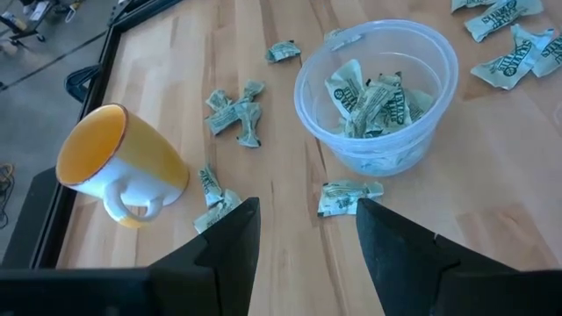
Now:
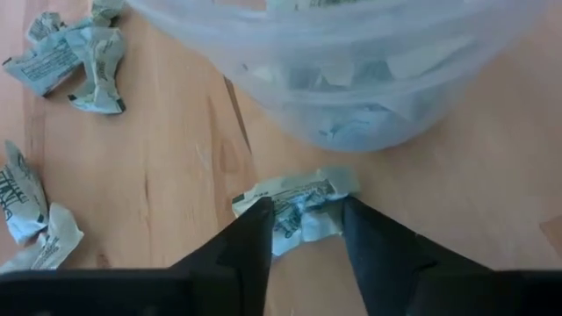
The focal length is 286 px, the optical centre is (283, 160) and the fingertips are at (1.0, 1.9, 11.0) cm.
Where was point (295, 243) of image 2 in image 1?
[342, 212]
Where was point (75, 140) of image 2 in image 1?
[233, 158]
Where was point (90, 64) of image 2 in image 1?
[247, 121]
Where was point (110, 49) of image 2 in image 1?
[255, 114]
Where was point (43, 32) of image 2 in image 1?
[217, 101]
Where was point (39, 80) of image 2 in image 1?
[218, 127]
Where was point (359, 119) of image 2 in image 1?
[378, 162]
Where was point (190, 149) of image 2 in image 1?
[295, 169]
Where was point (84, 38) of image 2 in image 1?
[243, 107]
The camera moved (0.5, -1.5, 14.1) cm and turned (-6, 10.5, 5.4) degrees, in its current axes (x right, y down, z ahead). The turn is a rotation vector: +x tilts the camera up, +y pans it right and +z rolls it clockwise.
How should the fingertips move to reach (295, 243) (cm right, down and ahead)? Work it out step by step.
In image 1: (342, 212)
Lens distortion: small
With the camera's turn undone = (342, 212) rotated by (6, -10.5, -5.4) degrees = (291, 178)
Shift in y = 178 - 243 = -65 px
Pixels from centre = 178 - 160 = 18 px
Depth = (focal length * move down - pixels from centre * move ahead) / shift = (286 * (-1.5) - 18 * 14.1) / (-65) = (-429 - 253.8) / (-65) = -682.8 / (-65) = 10.5 cm
Right of the camera = (x - centre x) * depth / focal length = (295 - 283) * 10.5 / 286 = 0.4 cm
Down from the camera = (y - centre y) * depth / focal length = (243 - 160) * 10.5 / 286 = 3.0 cm
From the fingertips = (right, down, depth) - fingertips = (0.4, 3.0, 10.5) - (1.0, 1.9, 11.0) = (-0.6, 1.1, -0.5) cm
If I closed now, would that point be between the fingertips? yes
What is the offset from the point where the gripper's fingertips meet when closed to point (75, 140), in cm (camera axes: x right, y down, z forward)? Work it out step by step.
In image 1: (233, 158)
Lens distortion: small
With the camera's turn undone = (233, 158) rotated by (6, -10.5, -5.4) degrees = (175, 135)
Shift in x = 175 - 75 = 100 px
Pixels from centre = 175 - 283 = -108 px
Depth = (focal length * move right - pixels from centre * move ahead) / shift = (286 * 0.5 - (-108) * 14.1) / 100 = (143 - (-1522.8)) / 100 = 1665.8 / 100 = 16.7 cm
Right of the camera ≈ -12.4 cm
Down from the camera ≈ -1.2 cm
From the fingertips = (right, down, depth) - fingertips = (-12.4, -1.2, 16.7) - (1.0, 1.9, 11.0) = (-13.4, -3.1, 5.7) cm
If I closed now, would that point be between the fingertips? no
